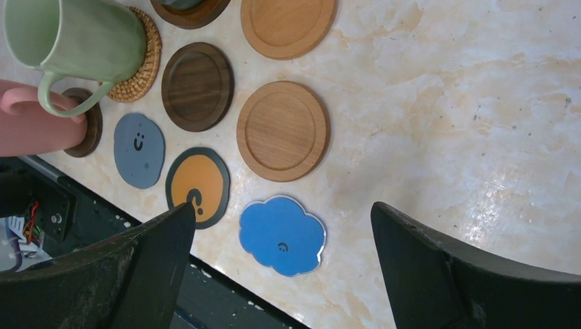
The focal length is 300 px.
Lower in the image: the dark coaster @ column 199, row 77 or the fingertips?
The fingertips.
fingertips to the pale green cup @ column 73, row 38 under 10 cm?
No.
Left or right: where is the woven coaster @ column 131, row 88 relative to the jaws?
Left.
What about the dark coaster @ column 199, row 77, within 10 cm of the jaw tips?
No.
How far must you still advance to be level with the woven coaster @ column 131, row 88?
Approximately 20.4 cm.
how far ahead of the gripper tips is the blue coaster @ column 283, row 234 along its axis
Approximately 5.0 cm.
